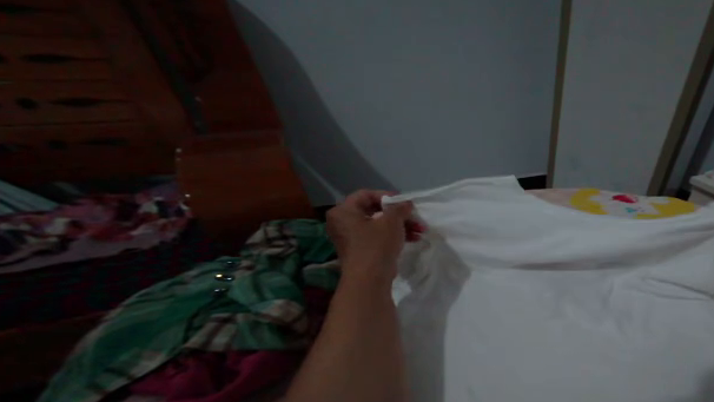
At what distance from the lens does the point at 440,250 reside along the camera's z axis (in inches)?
17.28

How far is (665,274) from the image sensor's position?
1.035ft

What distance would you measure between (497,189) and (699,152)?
1295mm

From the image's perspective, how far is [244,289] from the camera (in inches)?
15.12

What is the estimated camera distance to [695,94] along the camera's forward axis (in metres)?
0.858

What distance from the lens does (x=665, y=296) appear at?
0.306 metres

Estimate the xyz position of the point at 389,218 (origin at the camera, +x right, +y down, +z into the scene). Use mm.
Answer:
(25, 20, 385)

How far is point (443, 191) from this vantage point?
1.383 ft

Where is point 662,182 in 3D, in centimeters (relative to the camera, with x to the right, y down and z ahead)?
(93.6, -12.8, 100.3)

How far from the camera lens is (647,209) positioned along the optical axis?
0.499 meters

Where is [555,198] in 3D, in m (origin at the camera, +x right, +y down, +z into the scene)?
(0.327, -0.022, 0.629)

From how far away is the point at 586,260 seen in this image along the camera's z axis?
13.80 inches

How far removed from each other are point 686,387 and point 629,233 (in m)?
0.200

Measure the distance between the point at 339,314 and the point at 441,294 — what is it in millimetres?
134

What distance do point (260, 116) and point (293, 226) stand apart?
0.793m

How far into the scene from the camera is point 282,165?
2.571ft
